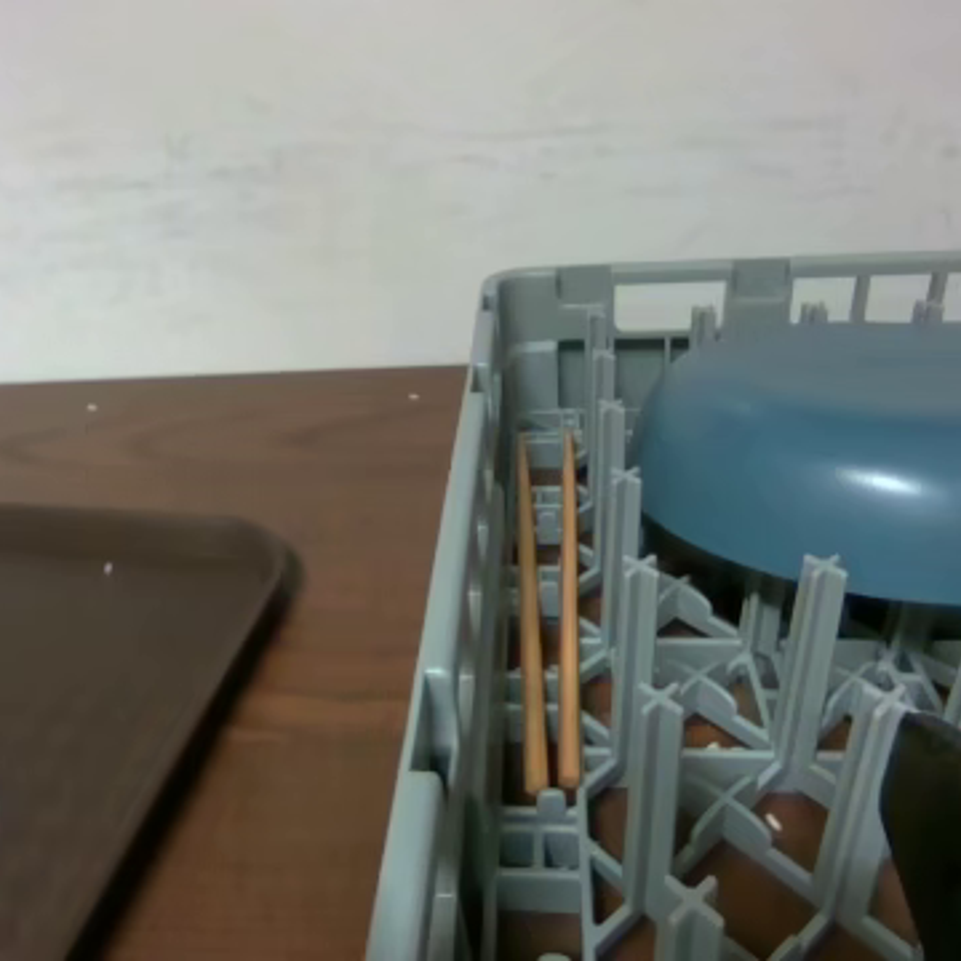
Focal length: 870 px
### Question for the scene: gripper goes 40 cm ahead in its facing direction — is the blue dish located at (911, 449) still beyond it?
No.

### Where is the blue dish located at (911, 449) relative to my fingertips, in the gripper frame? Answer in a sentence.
In the end effector's frame, the offset from the fingertips to the blue dish located at (911, 449) is 5.7 in right, 1.3 in down and 7.0 in forward.

